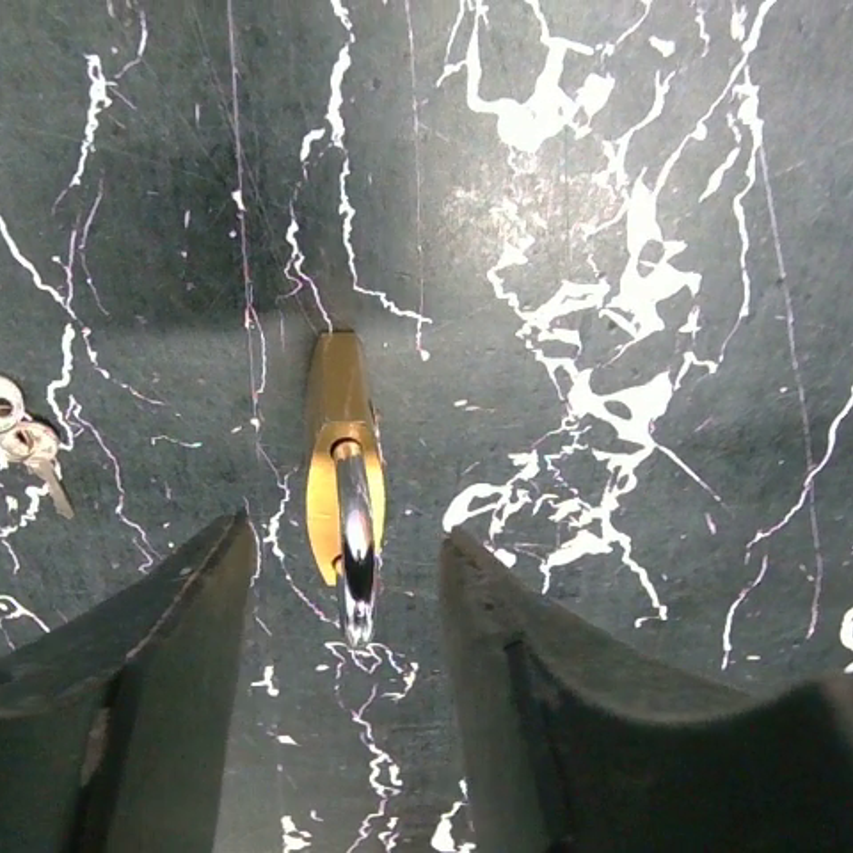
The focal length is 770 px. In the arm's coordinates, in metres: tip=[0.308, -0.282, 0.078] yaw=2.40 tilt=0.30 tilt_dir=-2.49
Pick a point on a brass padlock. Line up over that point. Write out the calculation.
Brass padlock: at (342, 454)
Going straight down, the gripper lands at: (338, 495)
Offset right in the image ≈ 0.001 m
Offset up in the image ≈ 0.005 m
Image right, in the arm's axes = (cos(yaw), sin(yaw)) = (cos(2.40), sin(2.40)) = (-0.737, 0.675)
Image up, in the arm's axes = (-sin(yaw), cos(yaw)) = (-0.675, -0.737)
Move = offset right · image right + offset up · image up = 0.001 · (-0.737, 0.675) + 0.005 · (-0.675, -0.737) = (-0.004, -0.003) m
New position = tip + move = (0.308, -0.282) + (-0.004, -0.003) = (0.304, -0.285) m
Length of the move = √((-0.004)² + (-0.003)²) = 0.005 m
Lined up before the move (within 0.02 m)? 0.005 < 0.02, so yes
